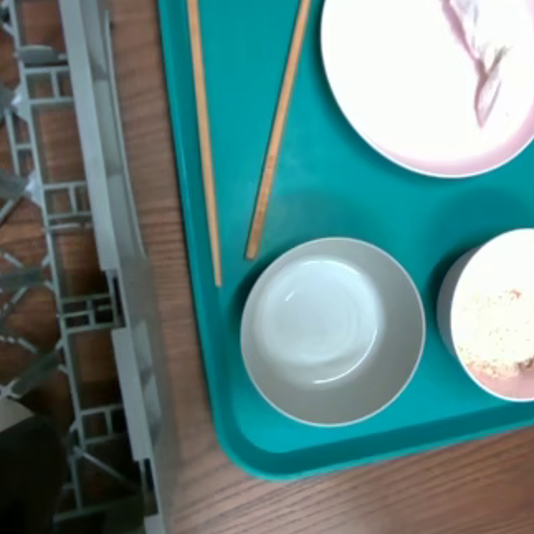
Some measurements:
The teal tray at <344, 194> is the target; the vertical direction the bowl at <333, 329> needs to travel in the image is up.
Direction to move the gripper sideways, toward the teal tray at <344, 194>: right.
